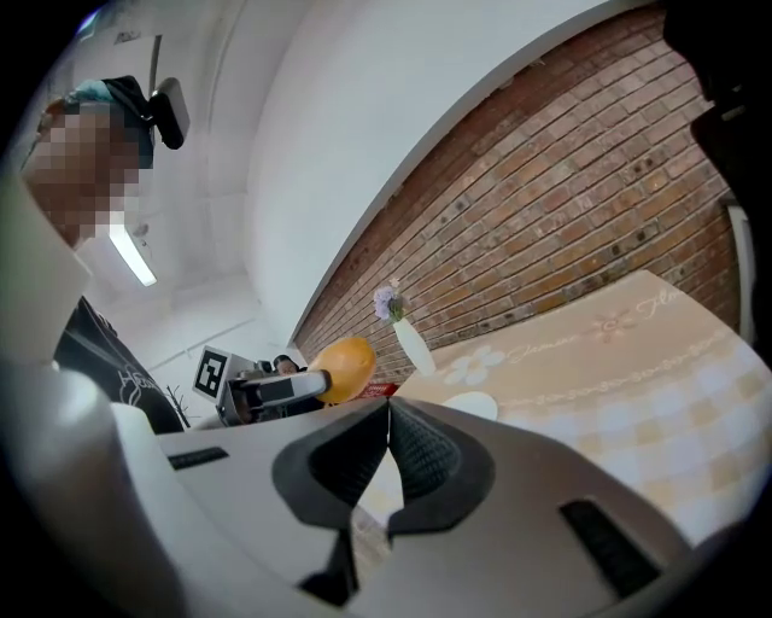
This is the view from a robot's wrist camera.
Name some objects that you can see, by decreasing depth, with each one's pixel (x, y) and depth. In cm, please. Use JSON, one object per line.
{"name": "white vase", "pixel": [413, 344], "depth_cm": 59.8}
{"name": "purple flower", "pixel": [382, 297], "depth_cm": 56.6}
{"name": "white plate", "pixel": [479, 403], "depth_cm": 31.9}

